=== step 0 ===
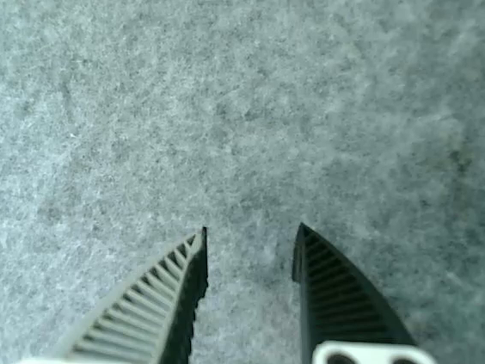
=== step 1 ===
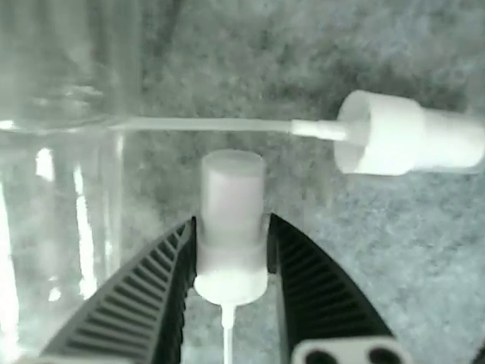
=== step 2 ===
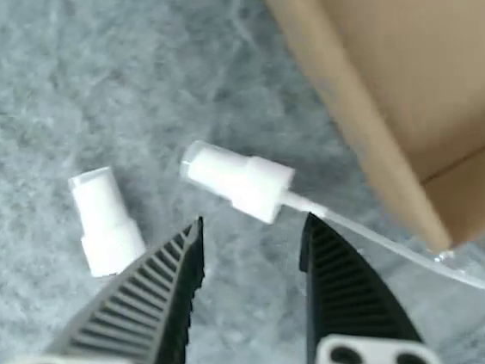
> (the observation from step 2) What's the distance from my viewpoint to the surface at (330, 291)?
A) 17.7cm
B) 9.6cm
B) 9.6cm
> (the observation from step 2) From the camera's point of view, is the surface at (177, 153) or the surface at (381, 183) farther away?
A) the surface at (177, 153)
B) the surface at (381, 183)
A) the surface at (177, 153)
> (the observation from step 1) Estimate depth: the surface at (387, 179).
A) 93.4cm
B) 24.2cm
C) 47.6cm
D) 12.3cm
D) 12.3cm
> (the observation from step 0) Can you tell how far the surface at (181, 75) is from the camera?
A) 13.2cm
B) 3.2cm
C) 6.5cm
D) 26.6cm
A) 13.2cm
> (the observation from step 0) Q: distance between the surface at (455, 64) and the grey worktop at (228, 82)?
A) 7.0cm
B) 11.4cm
A) 7.0cm
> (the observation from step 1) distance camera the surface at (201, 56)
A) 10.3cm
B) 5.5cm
A) 10.3cm
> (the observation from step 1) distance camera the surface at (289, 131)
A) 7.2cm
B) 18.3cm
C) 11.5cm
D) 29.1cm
C) 11.5cm
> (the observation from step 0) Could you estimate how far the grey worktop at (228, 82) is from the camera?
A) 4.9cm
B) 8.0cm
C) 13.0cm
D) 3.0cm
C) 13.0cm
